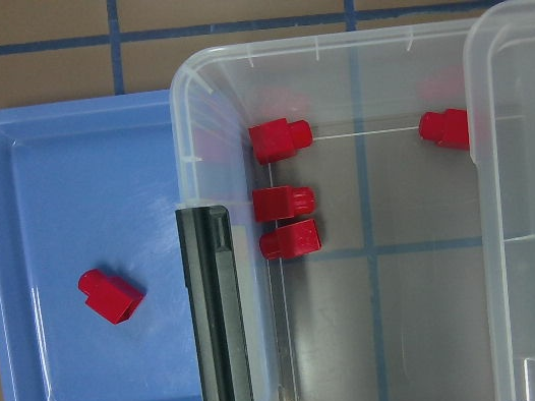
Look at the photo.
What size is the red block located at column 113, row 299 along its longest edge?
59 millimeters
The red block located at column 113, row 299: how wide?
39 millimeters
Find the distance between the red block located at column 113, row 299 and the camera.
460 millimeters
